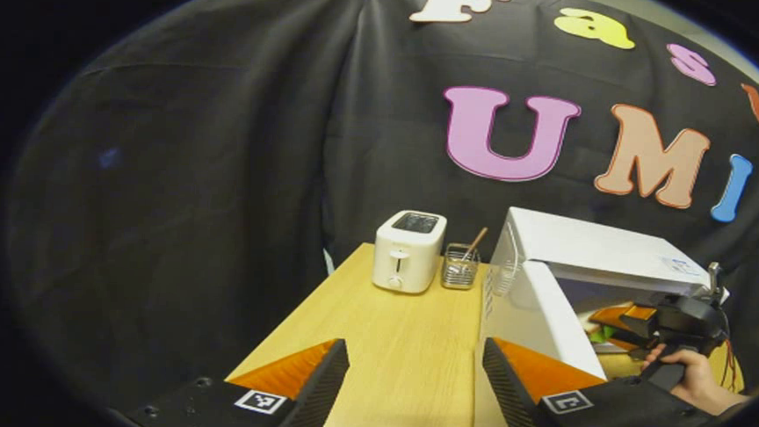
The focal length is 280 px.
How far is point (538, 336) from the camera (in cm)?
20.7
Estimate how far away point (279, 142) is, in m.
0.532
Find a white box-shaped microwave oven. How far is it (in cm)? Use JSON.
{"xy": [594, 269], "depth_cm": 31.4}
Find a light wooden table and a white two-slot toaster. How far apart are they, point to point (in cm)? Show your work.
Light wooden table: pixel (402, 357), depth ≈ 40.8 cm
White two-slot toaster: pixel (408, 251), depth ≈ 53.2 cm
Offset in the image plane ≈ 18.5 cm
Depth offset = 53.2 - 40.8 = 12.4 cm
Total distance = sqrt(offset in the image plane^2 + depth offset^2) = sqrt(18.5^2 + 12.4^2) = 22.3 cm
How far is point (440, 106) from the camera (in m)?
0.613
